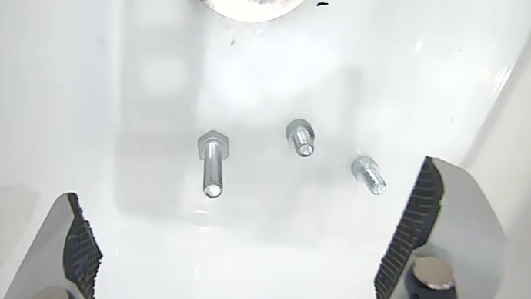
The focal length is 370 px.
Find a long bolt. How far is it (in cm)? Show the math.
Pixel: (212, 162)
Endpoints: (213, 131), (213, 198)
Apparent size = 198 − 131 = 67 px
Physical size ≈ 3.1 cm
Distance from the camera = focal length × physical size / apparent size = 370 × 3.1 / 67 = 17.1 cm
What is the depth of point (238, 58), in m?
0.153
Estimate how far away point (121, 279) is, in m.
0.212
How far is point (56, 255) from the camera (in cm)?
9.4
